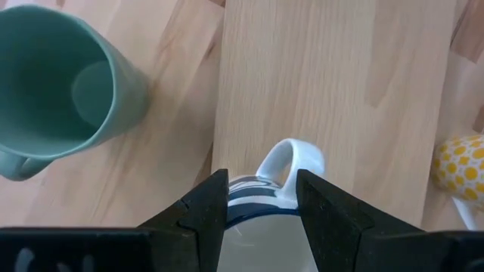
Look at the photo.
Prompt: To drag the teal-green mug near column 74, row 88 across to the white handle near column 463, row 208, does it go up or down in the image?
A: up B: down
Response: B

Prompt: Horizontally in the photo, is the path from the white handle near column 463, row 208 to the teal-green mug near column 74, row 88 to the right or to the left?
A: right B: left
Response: B

